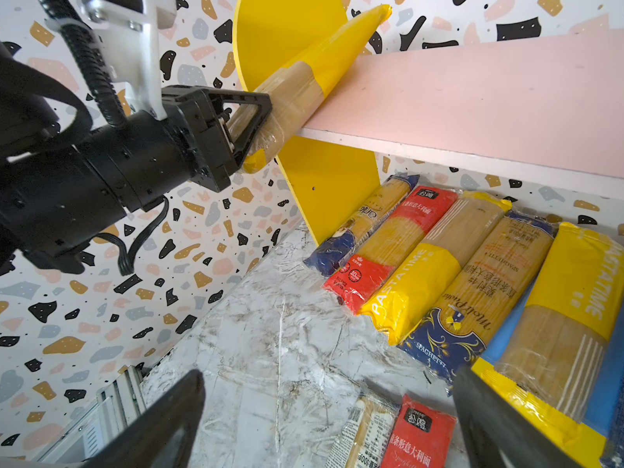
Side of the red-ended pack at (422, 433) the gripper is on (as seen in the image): left
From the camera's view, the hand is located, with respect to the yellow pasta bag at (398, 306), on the left.
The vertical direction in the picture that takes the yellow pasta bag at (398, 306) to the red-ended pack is down.
